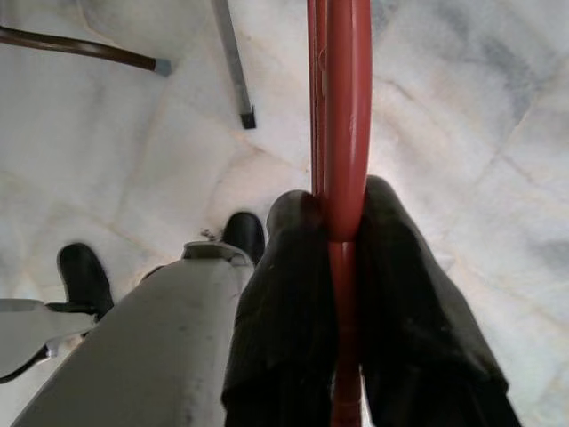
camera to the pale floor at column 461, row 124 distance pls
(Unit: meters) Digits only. 0.625
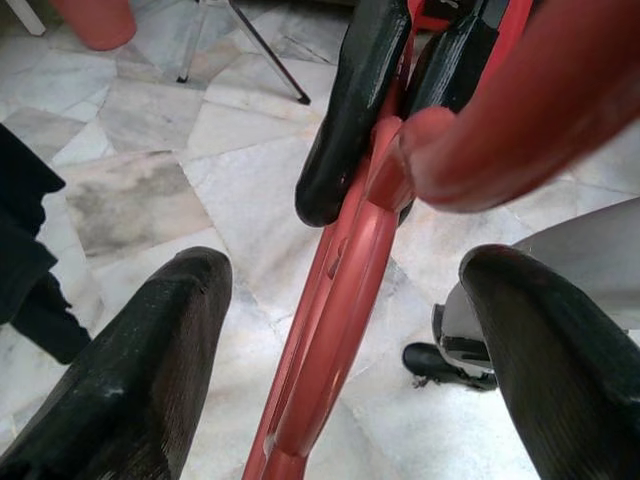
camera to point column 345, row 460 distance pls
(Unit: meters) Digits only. 0.763
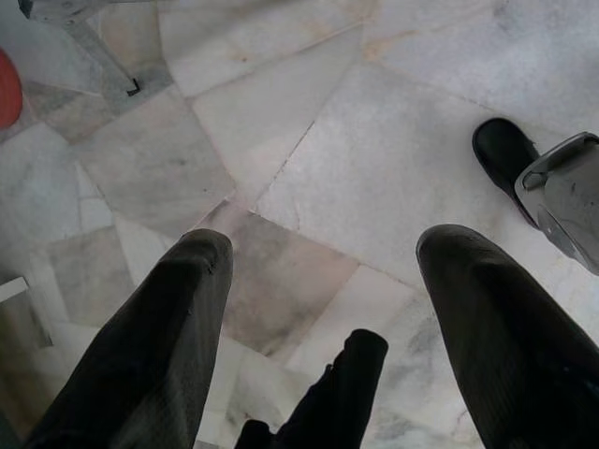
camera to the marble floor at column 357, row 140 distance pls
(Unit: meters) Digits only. 0.666
